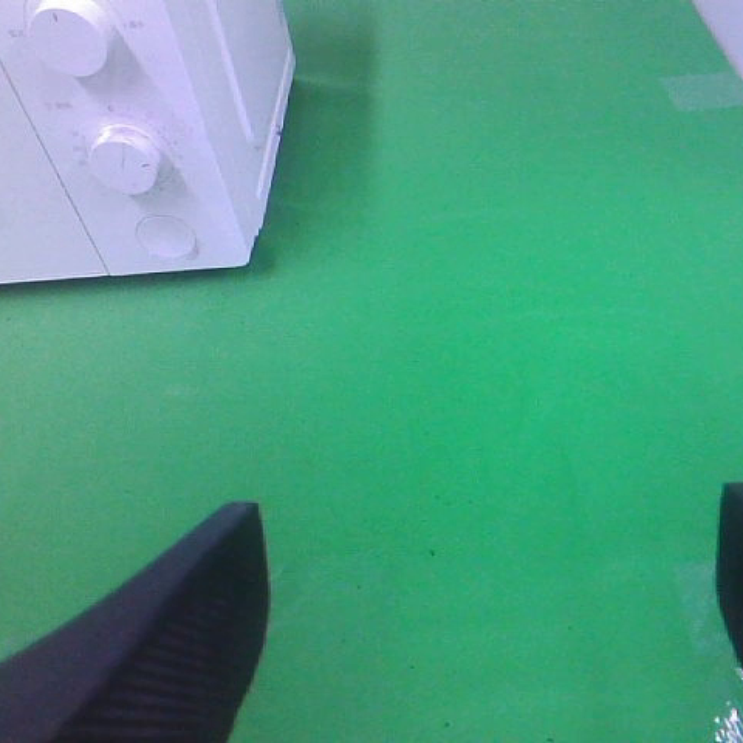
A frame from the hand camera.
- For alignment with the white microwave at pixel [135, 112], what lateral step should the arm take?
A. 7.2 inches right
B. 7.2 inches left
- B.
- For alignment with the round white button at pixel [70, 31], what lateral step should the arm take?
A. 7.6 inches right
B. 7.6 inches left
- B.
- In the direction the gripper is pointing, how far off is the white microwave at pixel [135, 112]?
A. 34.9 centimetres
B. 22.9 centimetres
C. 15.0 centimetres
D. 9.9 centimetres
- A.
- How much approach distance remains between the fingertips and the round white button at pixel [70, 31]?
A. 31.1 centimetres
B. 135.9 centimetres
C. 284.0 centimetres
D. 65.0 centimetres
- A.
